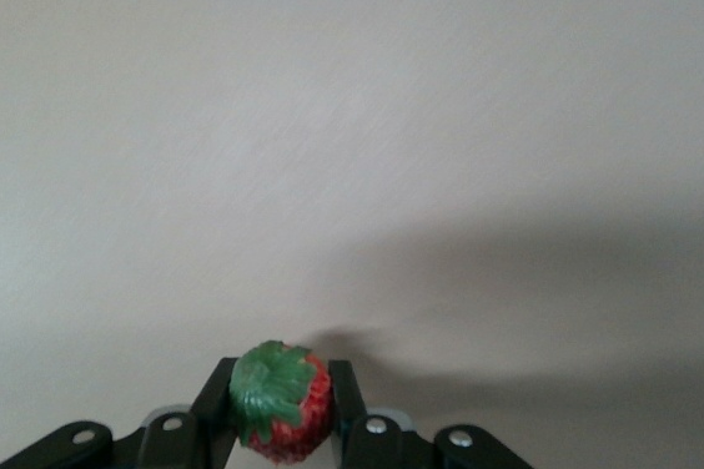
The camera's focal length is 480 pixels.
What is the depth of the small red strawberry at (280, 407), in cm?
12.8
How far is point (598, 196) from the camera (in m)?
0.142
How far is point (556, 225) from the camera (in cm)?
14.5
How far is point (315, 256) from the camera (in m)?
0.165
